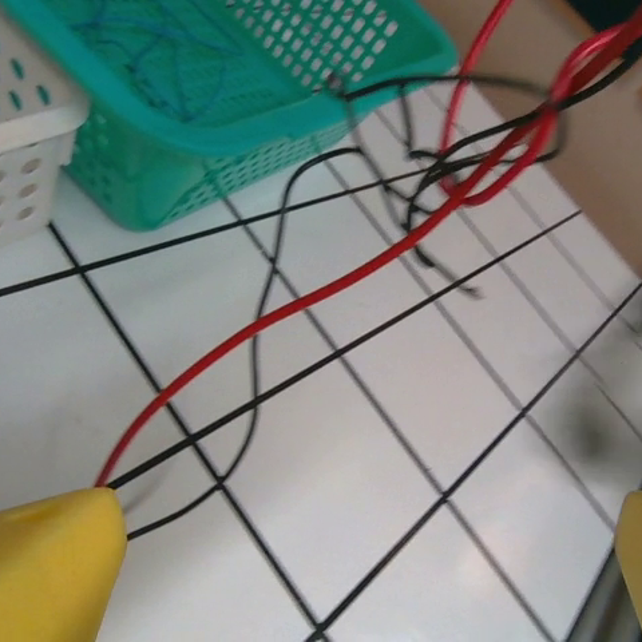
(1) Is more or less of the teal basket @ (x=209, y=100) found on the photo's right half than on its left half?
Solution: Less.
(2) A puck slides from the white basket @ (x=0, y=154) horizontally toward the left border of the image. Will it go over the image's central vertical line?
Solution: No.
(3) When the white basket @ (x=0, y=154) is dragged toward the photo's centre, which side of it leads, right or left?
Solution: Right.
